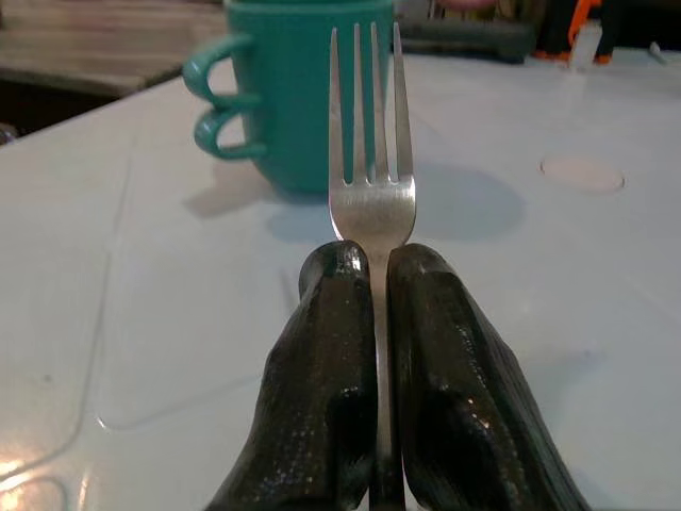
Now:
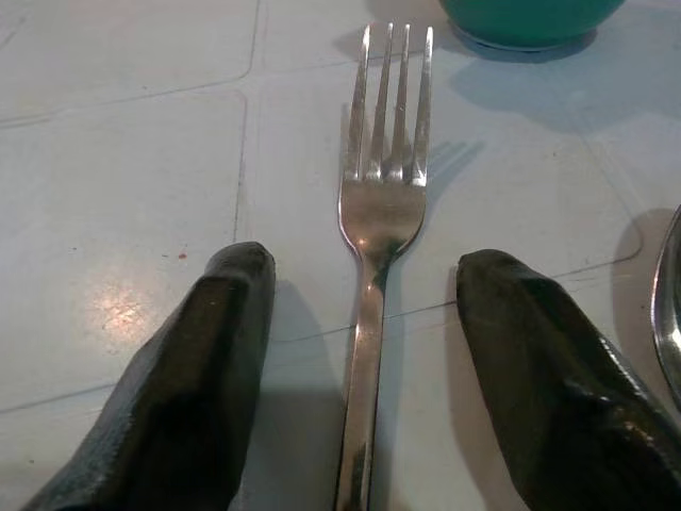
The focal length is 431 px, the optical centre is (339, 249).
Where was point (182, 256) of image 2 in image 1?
[54, 383]
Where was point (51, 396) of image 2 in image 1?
out of view
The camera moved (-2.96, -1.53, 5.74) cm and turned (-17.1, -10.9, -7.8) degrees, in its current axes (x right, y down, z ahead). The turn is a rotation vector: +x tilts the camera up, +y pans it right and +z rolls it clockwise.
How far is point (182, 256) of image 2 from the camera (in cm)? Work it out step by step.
Same point in image 1: (54, 383)
Lens distortion: small
Corrected for the turn = (54, 383) rotated by (17.1, 10.9, 7.8) degrees = (162, 215)
Parallax in y = 215 - 256 = -41 px
Pixels from centre = 215 - 249 = -34 px
Depth = (focal length * move down - pixels from centre * move ahead) / parallax = (431 * (-1.53) - (-34) * 5.74) / (-41) = (-659.43 - (-195.16)) / (-41) = -464.27 / (-41) = 11.3 cm
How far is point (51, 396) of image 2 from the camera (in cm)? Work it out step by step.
Same point in image 1: out of view, so can't triangulate
Depth ≈ 9.6 cm
